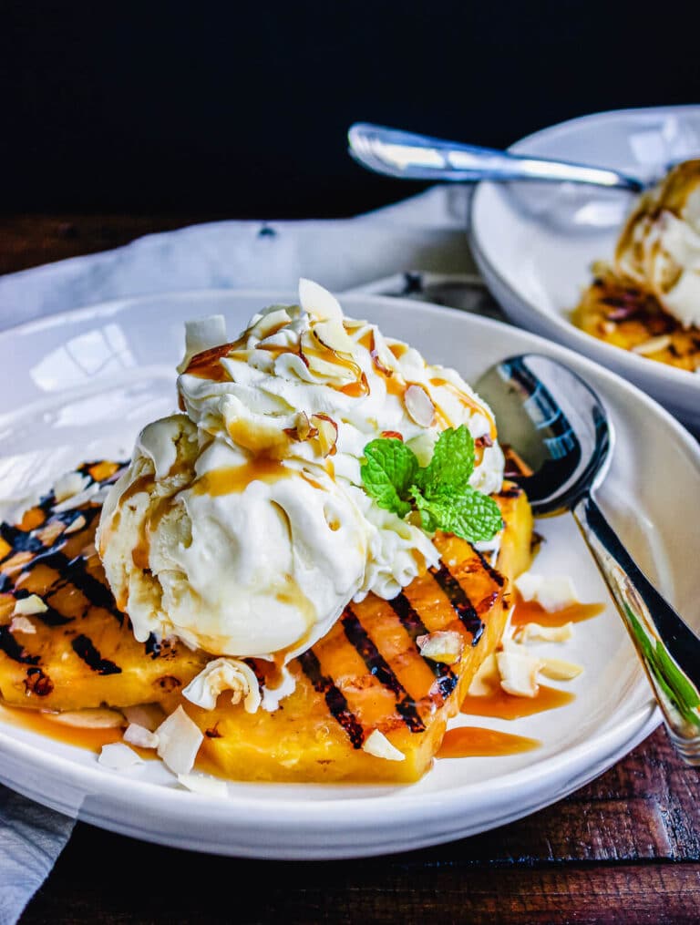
[request] Which is closer to the camera if you compare the spot at (668, 214) and the fresh mint sprig?
[reply] The fresh mint sprig.
[request] What is the true 3D distance from the scoop of vanilla ice cream at (277, 480) to the fresh mint sprig at (431, 486) (centimeters)?
[reply] 4.7 centimeters.
[request] Tell me if the silver spoon at (469, 161) is farther away than the shaved coconut chip at (225, 682).
[reply] Yes.
[request] Depth to the scoop of vanilla ice cream at (277, 480), please. Give it in centimeters.
[reply] 32.7 centimeters.
[request] How far do you reckon the sliced almond at (545, 632) is from the shaved coconut chip at (225, 682) (centimeters)?
[reply] 8.6 centimeters.
